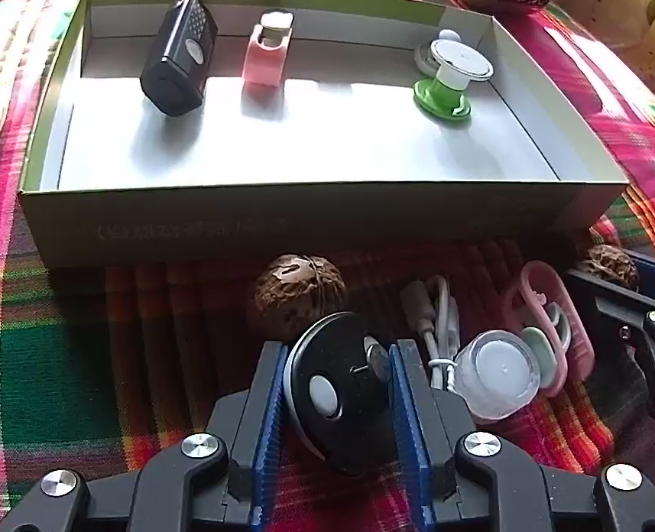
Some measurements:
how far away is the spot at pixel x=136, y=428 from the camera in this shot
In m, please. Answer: 0.118 metres
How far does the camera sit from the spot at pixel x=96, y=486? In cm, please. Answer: 7.3 centimetres
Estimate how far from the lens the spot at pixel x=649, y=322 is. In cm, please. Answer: 12.9 centimetres
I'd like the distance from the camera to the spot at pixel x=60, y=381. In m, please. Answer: 0.118 metres
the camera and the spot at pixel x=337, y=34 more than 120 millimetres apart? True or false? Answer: True
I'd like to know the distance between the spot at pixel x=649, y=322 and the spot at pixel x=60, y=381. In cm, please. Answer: 18.4 centimetres
